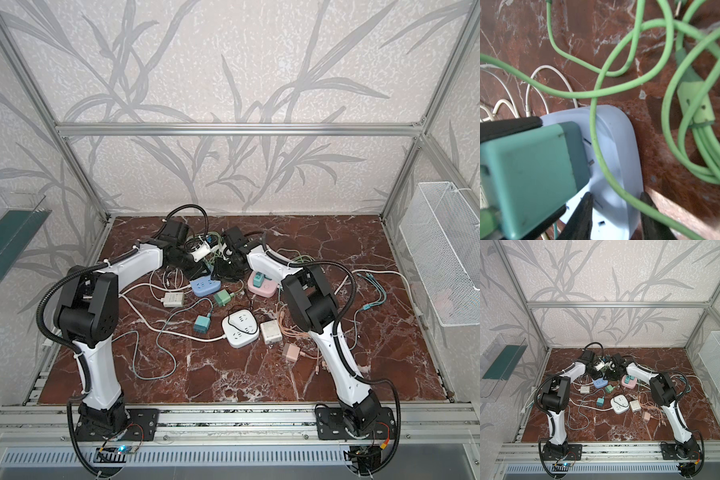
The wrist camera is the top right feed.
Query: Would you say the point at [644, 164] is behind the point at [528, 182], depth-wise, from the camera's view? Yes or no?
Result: yes
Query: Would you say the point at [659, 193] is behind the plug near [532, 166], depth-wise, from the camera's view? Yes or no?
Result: yes
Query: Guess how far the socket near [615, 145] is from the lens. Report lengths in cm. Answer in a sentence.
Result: From the lens, the socket near [615, 145] is about 7.9cm away.
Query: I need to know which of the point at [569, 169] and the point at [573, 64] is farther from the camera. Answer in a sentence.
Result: Ranking the point at [569, 169] and the point at [573, 64] by depth, the farther comes out as the point at [573, 64].
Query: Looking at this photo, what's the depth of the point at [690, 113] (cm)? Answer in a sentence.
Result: The point at [690, 113] appears at a camera distance of 6.4cm.
